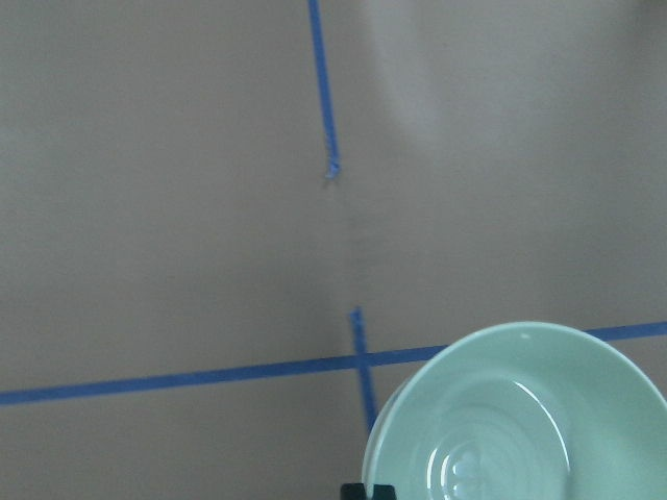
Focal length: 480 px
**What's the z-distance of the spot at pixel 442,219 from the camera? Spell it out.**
Three hundred ninety-seven millimetres

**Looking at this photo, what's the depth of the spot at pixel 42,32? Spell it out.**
Four hundred forty-three millimetres

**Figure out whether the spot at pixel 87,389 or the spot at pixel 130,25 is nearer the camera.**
The spot at pixel 87,389

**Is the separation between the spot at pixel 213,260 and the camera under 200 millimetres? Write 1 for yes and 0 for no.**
0

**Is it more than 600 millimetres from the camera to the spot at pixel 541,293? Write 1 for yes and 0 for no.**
0

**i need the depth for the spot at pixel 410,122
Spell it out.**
Four hundred eighteen millimetres

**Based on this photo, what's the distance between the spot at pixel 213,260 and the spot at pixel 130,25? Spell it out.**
Two hundred thirty-nine millimetres

